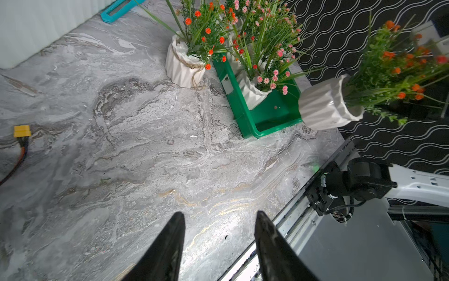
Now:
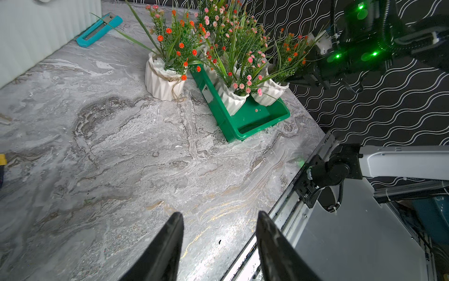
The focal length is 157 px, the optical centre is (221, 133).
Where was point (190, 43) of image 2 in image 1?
[216, 28]
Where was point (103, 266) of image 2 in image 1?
[114, 245]
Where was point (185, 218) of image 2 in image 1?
[194, 209]
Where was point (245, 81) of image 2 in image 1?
[270, 75]
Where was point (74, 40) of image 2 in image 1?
[98, 14]
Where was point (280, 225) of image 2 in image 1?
[286, 229]
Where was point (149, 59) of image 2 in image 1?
[173, 42]
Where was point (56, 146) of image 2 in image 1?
[77, 123]
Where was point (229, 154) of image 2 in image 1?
[243, 150]
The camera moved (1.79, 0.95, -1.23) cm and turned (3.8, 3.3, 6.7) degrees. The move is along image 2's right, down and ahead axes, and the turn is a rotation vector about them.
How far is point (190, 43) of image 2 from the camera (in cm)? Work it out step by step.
Match in image 1: (216, 28)
Lens distortion: small, but non-square pixels can throw off triangulation
Depth ≈ 30.2 cm
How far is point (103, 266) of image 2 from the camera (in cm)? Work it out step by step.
Match in image 1: (114, 245)
Lens distortion: small, but non-square pixels can throw off triangulation
Depth ≈ 22.3 cm
